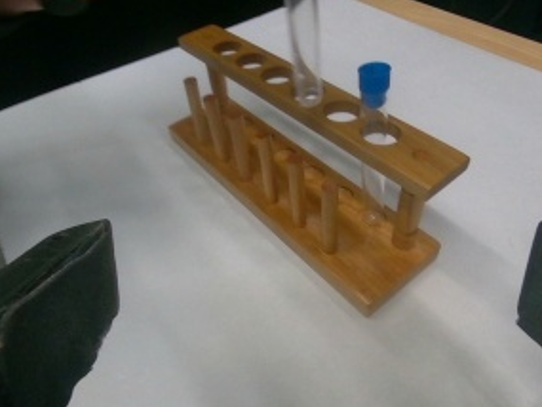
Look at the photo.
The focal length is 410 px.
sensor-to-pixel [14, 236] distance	0.31 m
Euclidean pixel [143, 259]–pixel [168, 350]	0.07 m
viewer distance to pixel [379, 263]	0.25 m
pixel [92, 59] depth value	1.06 m
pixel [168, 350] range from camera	0.24 m
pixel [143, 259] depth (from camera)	0.29 m
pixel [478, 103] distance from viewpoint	0.39 m
